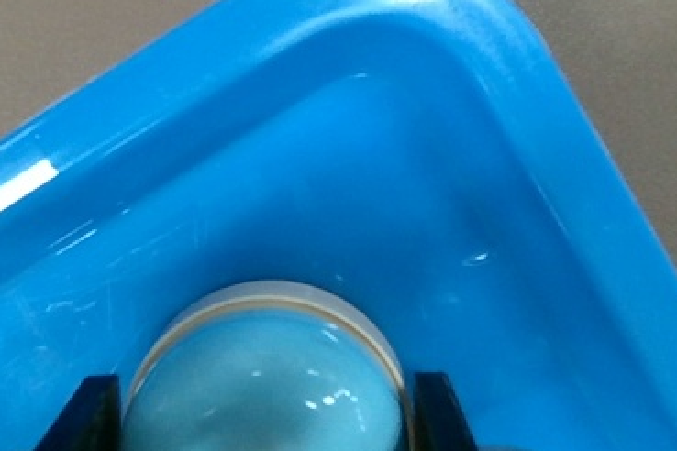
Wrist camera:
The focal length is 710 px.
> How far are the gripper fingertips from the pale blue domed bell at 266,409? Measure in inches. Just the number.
1.6
